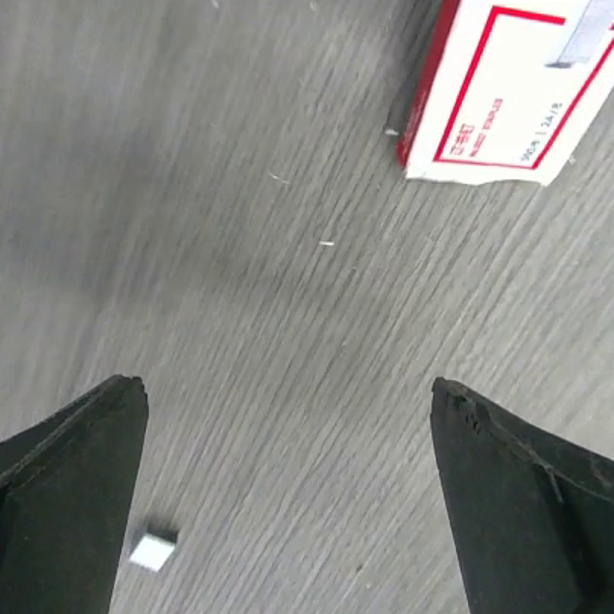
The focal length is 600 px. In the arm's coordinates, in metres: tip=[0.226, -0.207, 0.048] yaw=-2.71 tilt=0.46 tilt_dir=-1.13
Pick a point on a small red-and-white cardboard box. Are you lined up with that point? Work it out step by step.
Small red-and-white cardboard box: at (538, 31)
Going straight down, the gripper lands at: (287, 328)
Gap right in the image ≈ 0.056 m
Gap up in the image ≈ 0.082 m
Image right, in the arm's axes = (cos(yaw), sin(yaw)) = (cos(-2.71), sin(-2.71)) = (-0.908, -0.418)
Image up, in the arm's axes = (-sin(yaw), cos(yaw)) = (0.418, -0.908)
Move = gap right * image right + gap up * image up = 0.056 * (-0.908, -0.418) + 0.082 * (0.418, -0.908) = (-0.017, -0.098) m
Target = tip + move = (0.226, -0.207) + (-0.017, -0.098) = (0.209, -0.305) m
Length of the move = sqrt((-0.017)^2 + (-0.098)^2) = 0.099 m
Lined up (within 0.02 m)? 0.099 >= 0.02, so no
